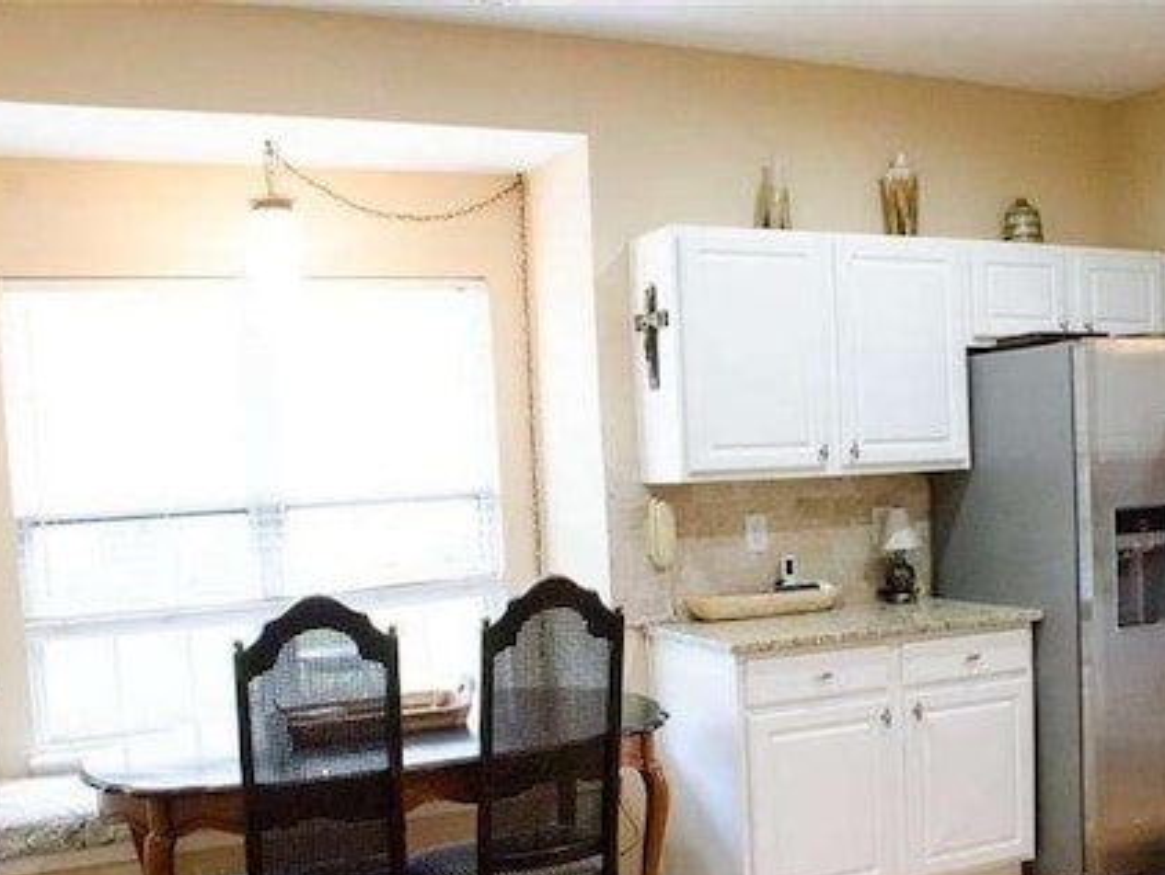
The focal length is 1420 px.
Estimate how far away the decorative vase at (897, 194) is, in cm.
480.5
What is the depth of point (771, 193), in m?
4.62
